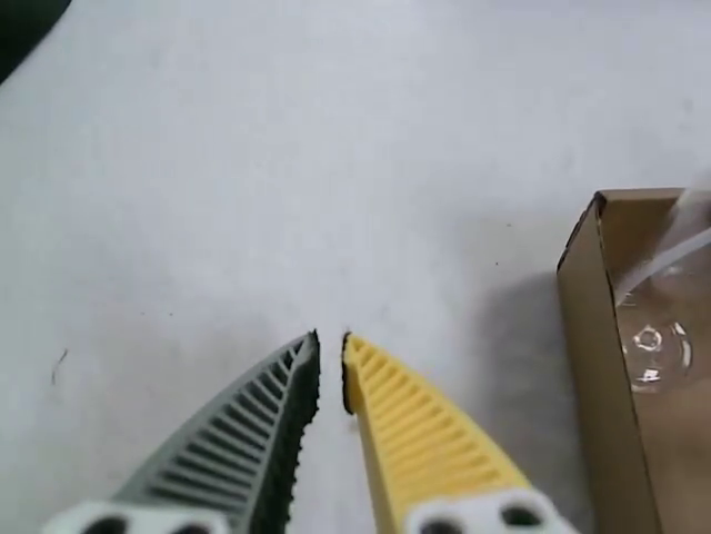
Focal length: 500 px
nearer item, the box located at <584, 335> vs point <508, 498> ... point <508, 498>
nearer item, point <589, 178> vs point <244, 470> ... point <244, 470>
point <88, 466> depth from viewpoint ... 183 mm
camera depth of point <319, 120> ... 263 mm
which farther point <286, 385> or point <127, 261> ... point <127, 261>
